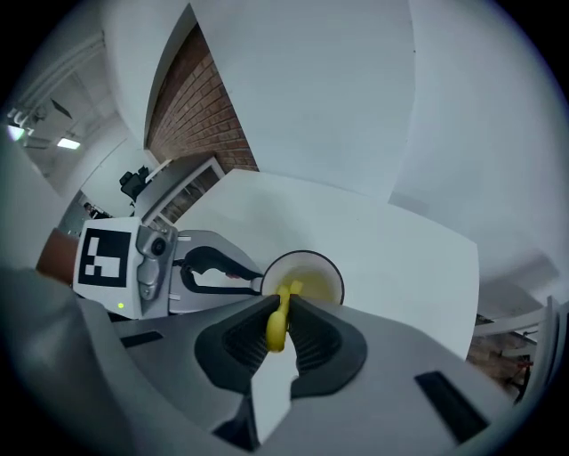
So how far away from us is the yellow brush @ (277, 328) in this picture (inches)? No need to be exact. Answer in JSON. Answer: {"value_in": 3}
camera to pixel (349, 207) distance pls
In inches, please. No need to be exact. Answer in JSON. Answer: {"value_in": 11}
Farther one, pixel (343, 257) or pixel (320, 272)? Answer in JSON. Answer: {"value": "pixel (343, 257)"}
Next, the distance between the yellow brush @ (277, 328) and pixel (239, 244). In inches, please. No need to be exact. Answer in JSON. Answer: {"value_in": 9}
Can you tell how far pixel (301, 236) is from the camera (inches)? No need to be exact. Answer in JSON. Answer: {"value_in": 10}
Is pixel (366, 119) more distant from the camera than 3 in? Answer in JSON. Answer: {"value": true}
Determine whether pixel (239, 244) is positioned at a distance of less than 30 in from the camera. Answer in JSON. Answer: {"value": true}
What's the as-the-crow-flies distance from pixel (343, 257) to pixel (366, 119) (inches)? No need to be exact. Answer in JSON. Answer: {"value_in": 9}
